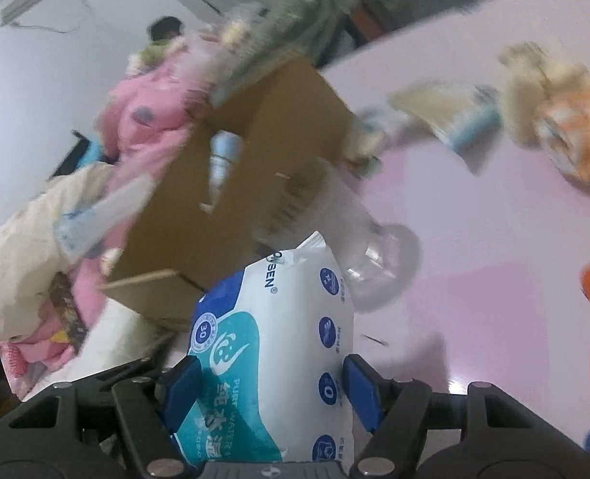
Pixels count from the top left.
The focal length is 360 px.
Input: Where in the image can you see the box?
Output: <80, 217>
